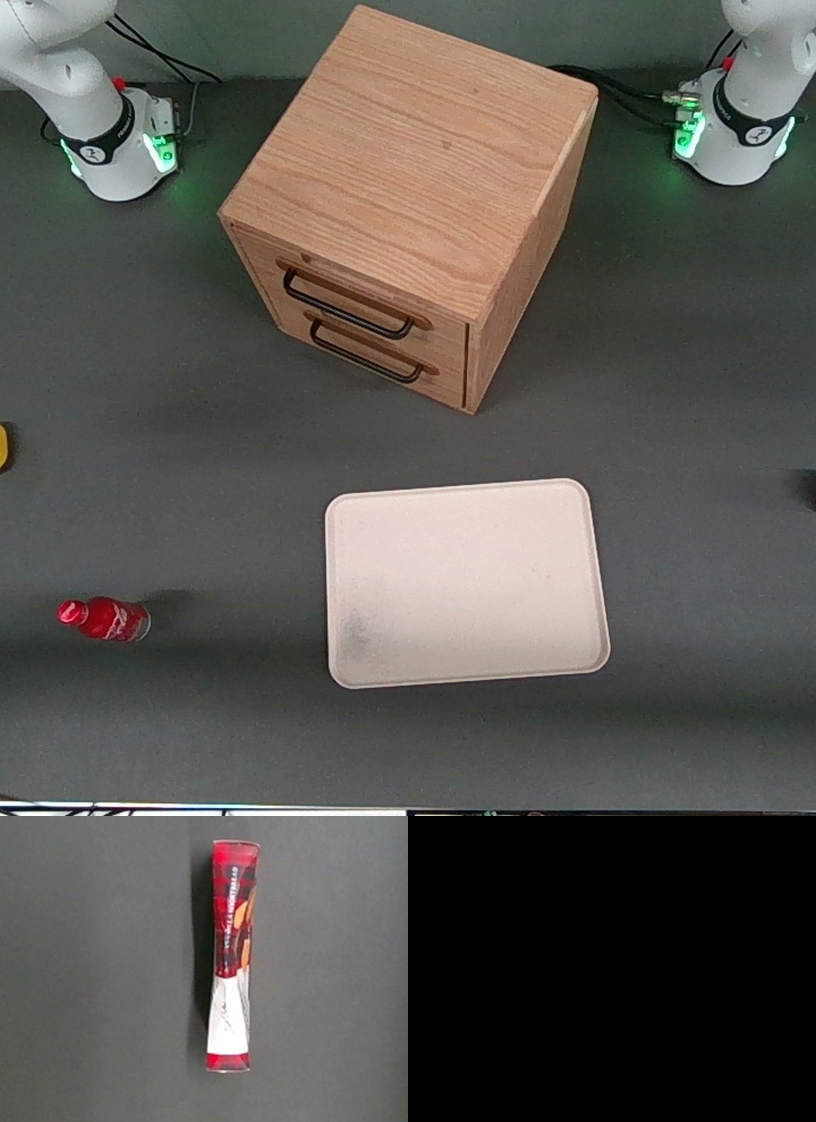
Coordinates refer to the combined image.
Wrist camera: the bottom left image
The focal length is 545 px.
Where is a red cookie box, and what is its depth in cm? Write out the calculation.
Location: (230, 955)
Opposite edges: (229, 1072), (235, 841)
Apparent size = sqrt((235 - 229)^2 + (1072 - 841)^2) = 231 px
Actual size: about 21.2 cm
Depth = focal length * actual size / apparent size = 545 * 21.2 / 231 = 50.0 cm
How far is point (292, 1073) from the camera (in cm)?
61.6
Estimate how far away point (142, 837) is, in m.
0.579
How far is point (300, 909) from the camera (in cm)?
58.9
